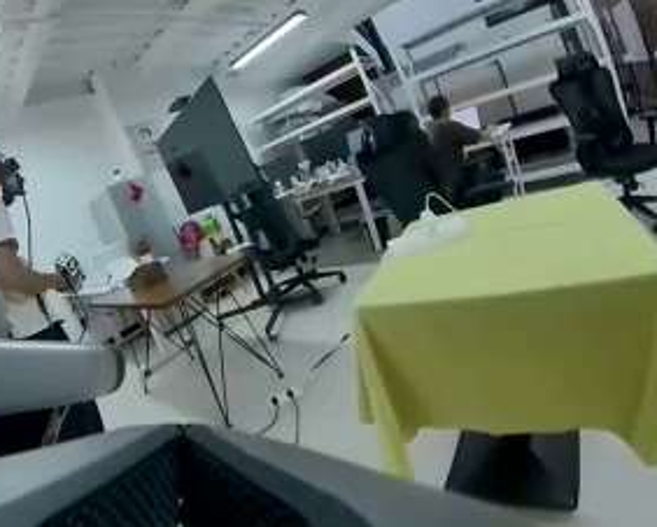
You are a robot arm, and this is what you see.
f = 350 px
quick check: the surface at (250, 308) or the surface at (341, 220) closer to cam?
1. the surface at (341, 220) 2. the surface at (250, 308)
2.
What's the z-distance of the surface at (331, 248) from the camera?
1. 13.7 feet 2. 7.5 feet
1.
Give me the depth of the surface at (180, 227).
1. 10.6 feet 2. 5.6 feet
1.
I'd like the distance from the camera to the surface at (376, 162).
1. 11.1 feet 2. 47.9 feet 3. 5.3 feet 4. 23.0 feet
3.
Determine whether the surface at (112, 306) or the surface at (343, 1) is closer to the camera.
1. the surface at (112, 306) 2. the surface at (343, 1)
1.
